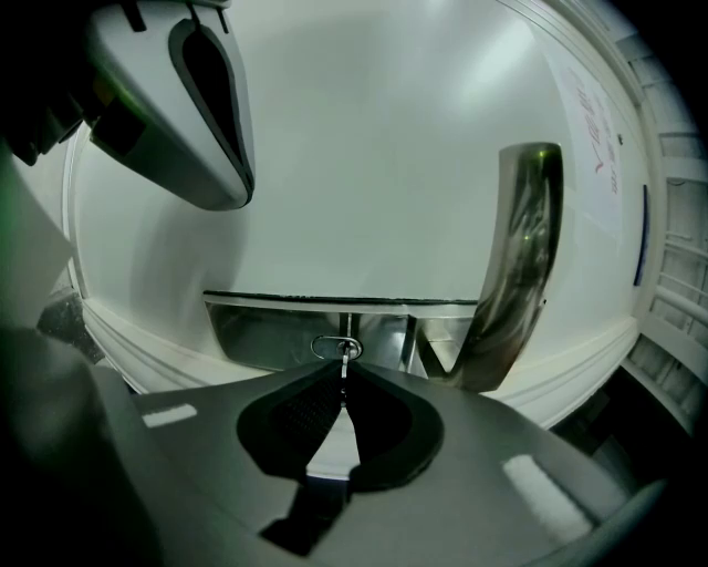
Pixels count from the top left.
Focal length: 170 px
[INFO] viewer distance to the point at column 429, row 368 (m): 0.117
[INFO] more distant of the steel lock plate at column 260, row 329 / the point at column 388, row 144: steel lock plate at column 260, row 329
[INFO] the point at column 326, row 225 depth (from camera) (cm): 11.1
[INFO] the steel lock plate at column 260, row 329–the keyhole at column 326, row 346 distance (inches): 2.2
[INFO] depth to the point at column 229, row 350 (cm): 13.7
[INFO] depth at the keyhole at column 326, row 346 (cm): 12.7
